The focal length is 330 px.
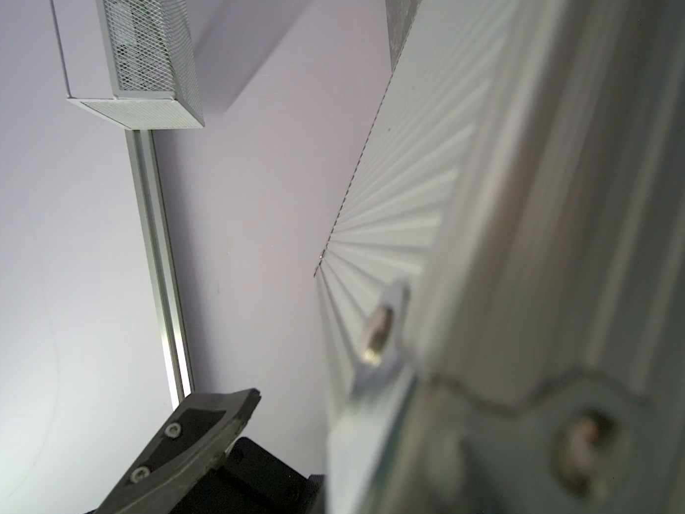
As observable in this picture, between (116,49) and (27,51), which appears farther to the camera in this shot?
(27,51)

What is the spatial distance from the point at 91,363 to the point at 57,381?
0.168ft

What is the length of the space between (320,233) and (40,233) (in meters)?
0.41

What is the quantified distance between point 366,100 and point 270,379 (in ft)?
1.62

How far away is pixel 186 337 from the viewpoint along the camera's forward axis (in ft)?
2.01

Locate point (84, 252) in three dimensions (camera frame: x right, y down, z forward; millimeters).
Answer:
(-383, -8, 560)

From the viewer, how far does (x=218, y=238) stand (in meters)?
0.59

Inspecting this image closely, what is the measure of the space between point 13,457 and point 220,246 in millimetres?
413

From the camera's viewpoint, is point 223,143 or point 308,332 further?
point 308,332

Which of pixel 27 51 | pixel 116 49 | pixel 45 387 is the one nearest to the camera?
pixel 116 49

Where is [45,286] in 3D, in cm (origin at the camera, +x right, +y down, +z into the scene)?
(-43.5, 3.9, 56.1)

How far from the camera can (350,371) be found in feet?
0.31

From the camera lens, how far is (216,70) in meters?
0.55

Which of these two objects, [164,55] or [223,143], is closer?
[164,55]

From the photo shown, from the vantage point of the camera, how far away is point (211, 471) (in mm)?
168

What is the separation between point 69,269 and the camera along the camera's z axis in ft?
1.84

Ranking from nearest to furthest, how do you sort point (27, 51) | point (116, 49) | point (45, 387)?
point (116, 49), point (27, 51), point (45, 387)

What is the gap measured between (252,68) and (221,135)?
112 mm

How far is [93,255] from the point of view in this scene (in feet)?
1.84

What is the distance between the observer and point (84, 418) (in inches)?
23.06

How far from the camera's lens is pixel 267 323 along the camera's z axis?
2.035ft

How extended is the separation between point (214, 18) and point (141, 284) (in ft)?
1.34

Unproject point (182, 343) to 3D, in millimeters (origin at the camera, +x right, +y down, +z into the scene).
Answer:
(-247, 126, 572)
